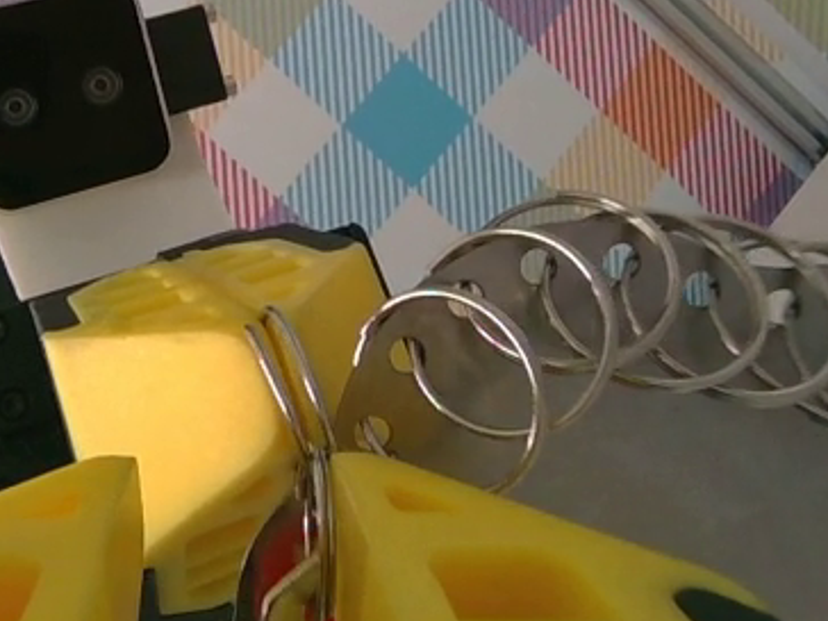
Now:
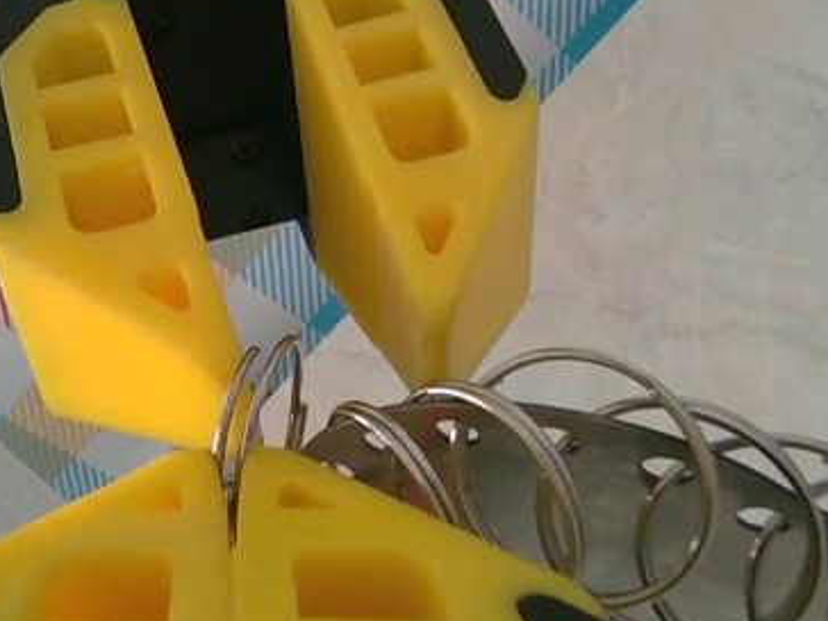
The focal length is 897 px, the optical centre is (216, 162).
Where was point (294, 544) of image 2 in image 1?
on the gripper
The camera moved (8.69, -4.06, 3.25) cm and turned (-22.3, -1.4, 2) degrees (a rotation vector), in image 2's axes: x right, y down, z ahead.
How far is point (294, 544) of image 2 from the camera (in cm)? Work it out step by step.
Match in image 1: it moves with the camera, so can't triangulate
Depth by eye ≈ 7.1 cm
